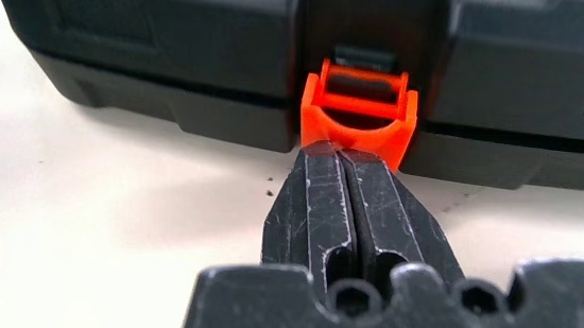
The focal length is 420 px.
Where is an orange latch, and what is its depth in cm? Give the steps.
Position in the image: (388, 141)
Edge pixels: (302, 96), (415, 126)
Apparent size = √((415 - 302)² + (126 - 96)²) = 117 px
Actual size ≈ 2.9 cm
Depth = focal length · actual size / apparent size = 420 · 2.9 / 117 = 10.4 cm
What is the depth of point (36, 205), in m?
0.130
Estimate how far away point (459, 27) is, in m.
0.094
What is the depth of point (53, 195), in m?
0.132
